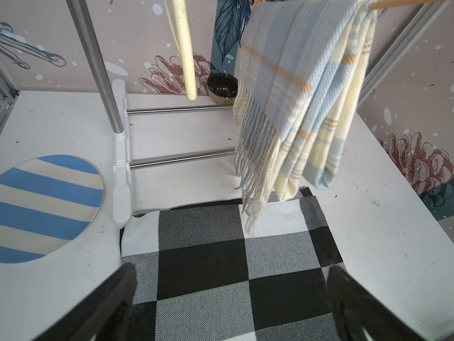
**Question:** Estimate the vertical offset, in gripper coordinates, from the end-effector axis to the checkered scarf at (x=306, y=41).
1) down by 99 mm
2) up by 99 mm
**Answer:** 2) up by 99 mm

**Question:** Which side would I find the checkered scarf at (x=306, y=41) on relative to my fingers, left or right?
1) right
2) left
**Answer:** 1) right

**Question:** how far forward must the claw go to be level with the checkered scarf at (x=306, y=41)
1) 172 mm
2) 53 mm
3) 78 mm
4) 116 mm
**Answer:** 1) 172 mm

